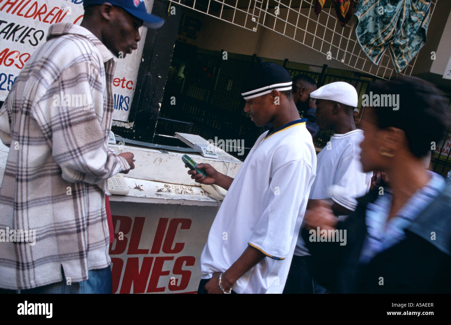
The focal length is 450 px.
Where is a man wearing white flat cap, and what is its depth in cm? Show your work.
Position in the image: (332, 170)
Endpoints: (307, 292), (350, 85)
Size in pixels = √((350 - 307)² + (292 - 85)²) = 211 px
Actual size ≈ 99.4 cm
Distance = focal length · actual size / size in pixels = 450 · 99.4 / 211 = 212.0 cm
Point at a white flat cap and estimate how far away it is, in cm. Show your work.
Position in the image: (337, 93)
Endpoints: (311, 92), (357, 96)
Size in pixels = √((357 - 311)² + (96 - 92)²) = 46 px
Actual size ≈ 23.0 cm
Distance = focal length · actual size / size in pixels = 450 · 23.0 / 46 = 225.0 cm
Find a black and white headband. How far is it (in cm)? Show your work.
Position in the image: (267, 90)
Endpoints: (241, 95), (292, 84)
Size in pixels = √((292 - 241)² + (95 - 84)²) = 52 px
Actual size ≈ 19.5 cm
Distance = focal length · actual size / size in pixels = 450 · 19.5 / 52 = 168.8 cm
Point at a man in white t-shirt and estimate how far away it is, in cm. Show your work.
Position in the image: (260, 195)
Endpoints: (240, 292), (285, 70)
Size in pixels = √((285 - 240)² + (292 - 70)²) = 227 px
Actual size ≈ 83.6 cm
Distance = focal length · actual size / size in pixels = 450 · 83.6 / 227 = 165.7 cm
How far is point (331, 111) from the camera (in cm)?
221.7
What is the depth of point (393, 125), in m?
1.291
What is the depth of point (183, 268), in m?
2.355
